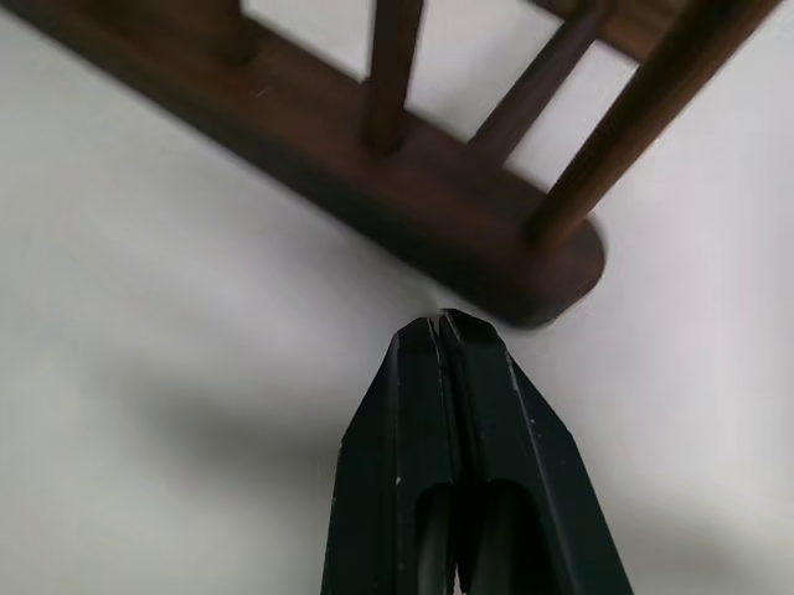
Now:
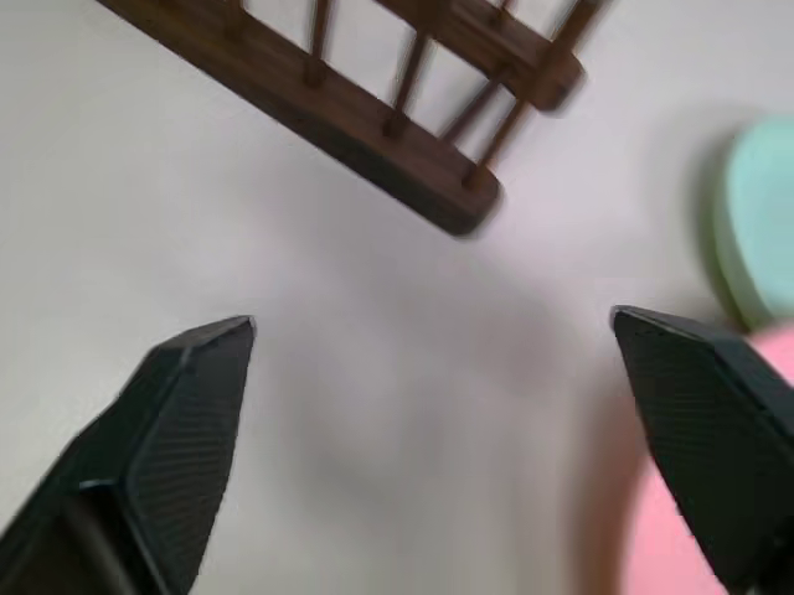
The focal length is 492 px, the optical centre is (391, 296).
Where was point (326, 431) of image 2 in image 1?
out of view
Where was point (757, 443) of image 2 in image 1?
on the gripper
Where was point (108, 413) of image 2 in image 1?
on the gripper
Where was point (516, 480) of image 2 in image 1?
out of view
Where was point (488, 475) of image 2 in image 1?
out of view
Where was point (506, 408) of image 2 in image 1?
out of view
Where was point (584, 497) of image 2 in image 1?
out of view
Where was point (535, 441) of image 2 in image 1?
out of view
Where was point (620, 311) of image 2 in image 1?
on the gripper
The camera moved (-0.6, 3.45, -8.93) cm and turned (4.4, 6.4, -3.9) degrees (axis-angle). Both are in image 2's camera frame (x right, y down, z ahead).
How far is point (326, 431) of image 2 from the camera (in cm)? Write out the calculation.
In image 1: out of view, so can't triangulate
Depth ≈ 15.9 cm
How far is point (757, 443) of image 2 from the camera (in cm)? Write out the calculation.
In image 1: it moves with the camera, so can't triangulate
Depth ≈ 6.1 cm
